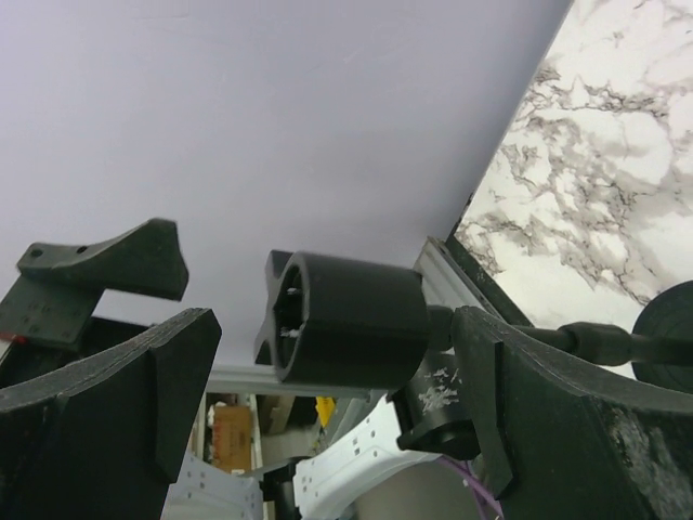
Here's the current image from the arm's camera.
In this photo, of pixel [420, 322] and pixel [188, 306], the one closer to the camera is pixel [420, 322].
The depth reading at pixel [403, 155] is 22.4 in.
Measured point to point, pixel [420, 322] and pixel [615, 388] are 2.8 in apart.
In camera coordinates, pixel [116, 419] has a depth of 3.5 in.
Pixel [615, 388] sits 3.0 in from the camera.
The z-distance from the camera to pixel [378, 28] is 18.7 in.
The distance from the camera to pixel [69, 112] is 17.4 in.
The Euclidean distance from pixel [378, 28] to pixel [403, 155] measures 6.2 in.
